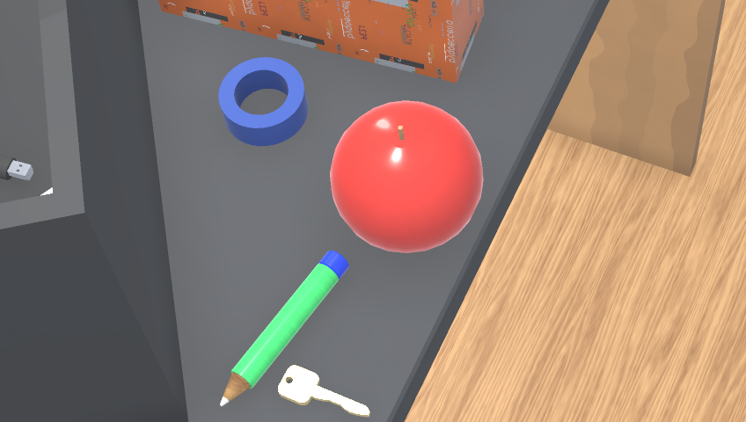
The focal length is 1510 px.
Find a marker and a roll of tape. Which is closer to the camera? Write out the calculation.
Marker: at (285, 324), depth ≈ 80.5 cm
Roll of tape: at (257, 80), depth ≈ 89.4 cm
Depths: 80.5 < 89.4
Answer: marker
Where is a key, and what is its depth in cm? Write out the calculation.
Position in the image: (311, 389)
Endpoints: (282, 378), (369, 415)
Span in pixels = √((369 − 282)² + (415 − 378)²) = 95 px
True span ≈ 5.2 cm
Distance from the camera = focal length × true span / span in pixels = 1510 × 5.2 / 95 = 82.7 cm
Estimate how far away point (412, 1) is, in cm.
83.8
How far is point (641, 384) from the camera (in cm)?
153.2
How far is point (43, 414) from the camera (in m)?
0.756
